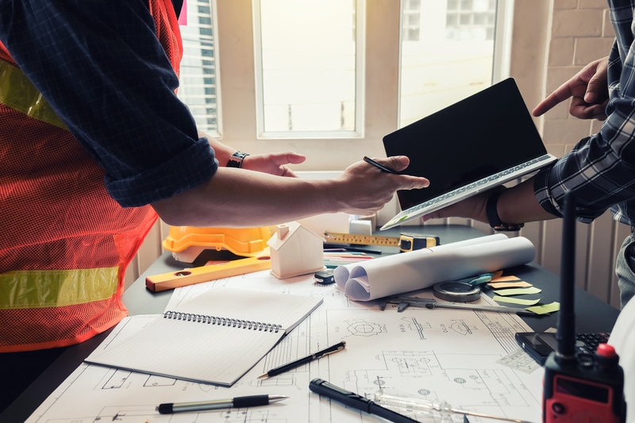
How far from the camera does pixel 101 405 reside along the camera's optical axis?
1.94 ft

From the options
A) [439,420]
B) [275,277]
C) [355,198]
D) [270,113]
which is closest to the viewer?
[439,420]

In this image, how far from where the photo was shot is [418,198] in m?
1.05

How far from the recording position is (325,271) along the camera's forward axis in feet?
3.65

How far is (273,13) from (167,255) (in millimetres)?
1030

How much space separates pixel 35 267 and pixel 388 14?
1.45 meters

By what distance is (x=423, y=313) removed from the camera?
88 cm

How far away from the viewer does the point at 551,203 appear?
35.3 inches

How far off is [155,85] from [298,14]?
128cm

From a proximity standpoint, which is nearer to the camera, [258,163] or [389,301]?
[389,301]

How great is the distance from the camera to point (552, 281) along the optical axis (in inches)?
40.7

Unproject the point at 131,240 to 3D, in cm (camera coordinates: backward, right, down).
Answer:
(-89, -35, 5)

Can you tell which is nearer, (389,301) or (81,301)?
(81,301)

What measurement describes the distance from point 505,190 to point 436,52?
100 cm

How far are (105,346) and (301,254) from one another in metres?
0.48

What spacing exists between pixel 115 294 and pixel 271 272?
14.7 inches

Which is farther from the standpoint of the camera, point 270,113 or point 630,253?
point 270,113

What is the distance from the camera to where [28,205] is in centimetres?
70

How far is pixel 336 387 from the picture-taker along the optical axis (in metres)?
0.60

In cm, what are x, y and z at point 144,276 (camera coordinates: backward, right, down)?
(-112, -41, 15)

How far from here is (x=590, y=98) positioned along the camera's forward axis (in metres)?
1.00

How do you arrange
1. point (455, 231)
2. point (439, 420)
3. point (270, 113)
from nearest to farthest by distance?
point (439, 420) → point (455, 231) → point (270, 113)

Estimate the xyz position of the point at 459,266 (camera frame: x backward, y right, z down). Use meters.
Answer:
(-1.03, 0.31, 0.12)
